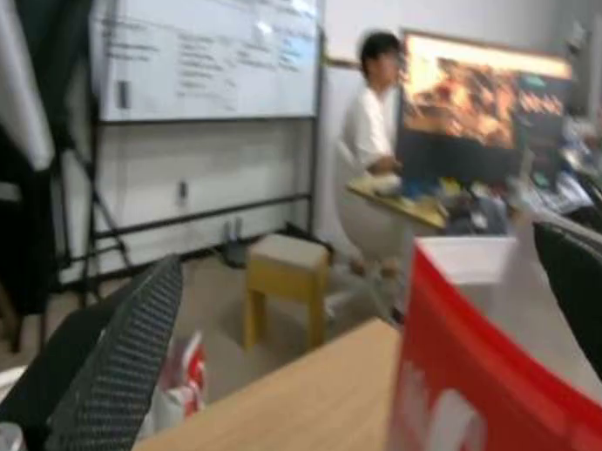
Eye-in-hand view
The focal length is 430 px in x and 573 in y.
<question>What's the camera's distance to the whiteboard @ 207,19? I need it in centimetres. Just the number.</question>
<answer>232.6</answer>
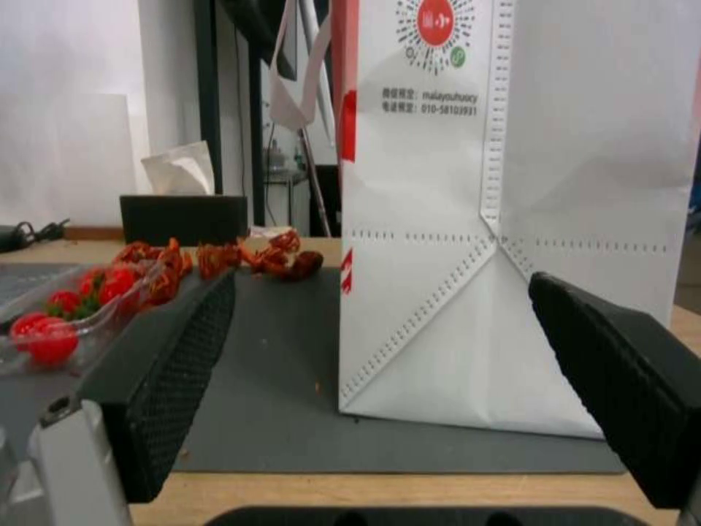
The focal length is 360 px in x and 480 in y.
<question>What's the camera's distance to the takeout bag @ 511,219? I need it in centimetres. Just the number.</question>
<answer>22.0</answer>
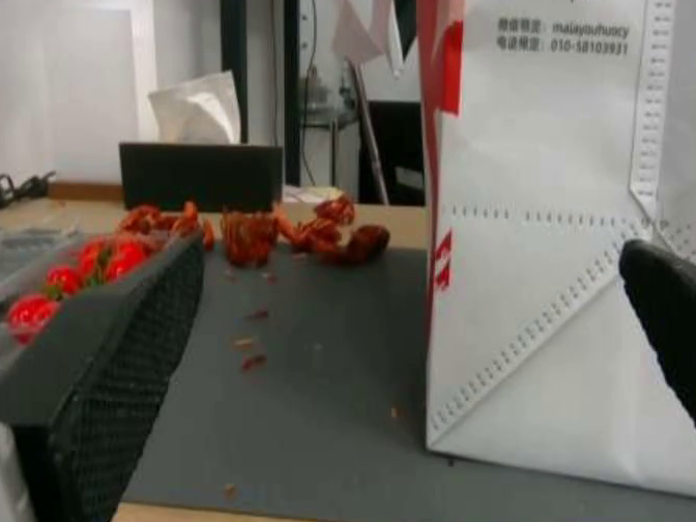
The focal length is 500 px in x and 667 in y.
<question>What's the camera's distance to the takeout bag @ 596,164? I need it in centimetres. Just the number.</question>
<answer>22.3</answer>
